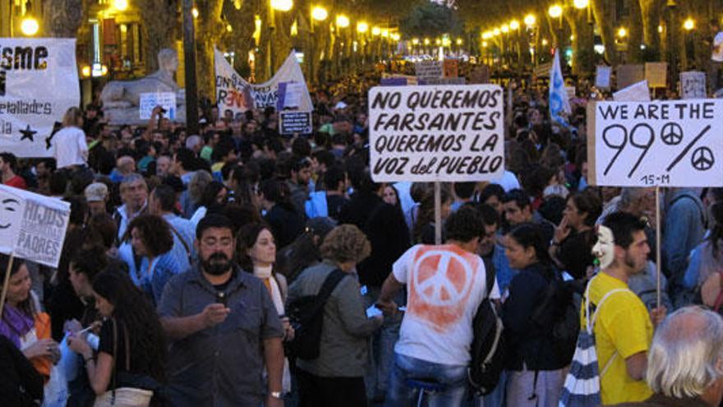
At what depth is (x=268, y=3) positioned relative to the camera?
5072 centimetres

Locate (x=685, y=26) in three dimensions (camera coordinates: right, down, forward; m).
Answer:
(12.82, -6.99, 54.09)

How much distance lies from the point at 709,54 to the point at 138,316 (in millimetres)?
41479

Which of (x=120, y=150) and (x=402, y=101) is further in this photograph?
(x=120, y=150)

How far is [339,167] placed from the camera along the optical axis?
11648 millimetres

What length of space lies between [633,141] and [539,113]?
16512mm

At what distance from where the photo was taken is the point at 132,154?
50.3 feet

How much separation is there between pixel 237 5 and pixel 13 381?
147 ft

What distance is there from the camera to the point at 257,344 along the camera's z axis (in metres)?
7.03

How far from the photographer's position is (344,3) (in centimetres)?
7850

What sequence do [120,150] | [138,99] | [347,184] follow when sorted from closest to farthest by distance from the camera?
[347,184] → [120,150] → [138,99]

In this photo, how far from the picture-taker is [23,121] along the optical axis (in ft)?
47.3

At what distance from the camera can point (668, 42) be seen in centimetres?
5759

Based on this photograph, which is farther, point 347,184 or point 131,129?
point 131,129

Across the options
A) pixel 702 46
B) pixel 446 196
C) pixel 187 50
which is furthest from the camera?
pixel 702 46

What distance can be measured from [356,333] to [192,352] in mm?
1164

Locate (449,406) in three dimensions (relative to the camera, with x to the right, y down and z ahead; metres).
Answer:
(0.47, 1.08, 7.30)

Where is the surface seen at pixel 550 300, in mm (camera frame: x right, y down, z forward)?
(999, 514, 7250)

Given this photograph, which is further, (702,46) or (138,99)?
(702,46)

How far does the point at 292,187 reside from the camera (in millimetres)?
12383

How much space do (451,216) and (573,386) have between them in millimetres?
1607

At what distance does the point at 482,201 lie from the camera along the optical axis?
1053cm

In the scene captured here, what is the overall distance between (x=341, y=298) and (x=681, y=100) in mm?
2204
